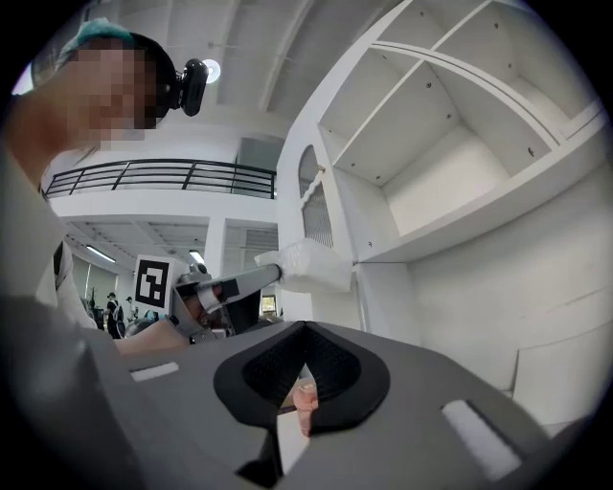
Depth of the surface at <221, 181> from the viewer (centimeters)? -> Close to 230.8 cm.
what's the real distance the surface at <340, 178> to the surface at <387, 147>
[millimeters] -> ~179 mm
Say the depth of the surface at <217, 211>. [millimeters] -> Close to 1839 mm.
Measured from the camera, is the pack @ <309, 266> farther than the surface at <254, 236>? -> No
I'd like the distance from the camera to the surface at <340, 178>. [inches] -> Depth: 16.7 in.
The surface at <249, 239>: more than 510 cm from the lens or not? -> No
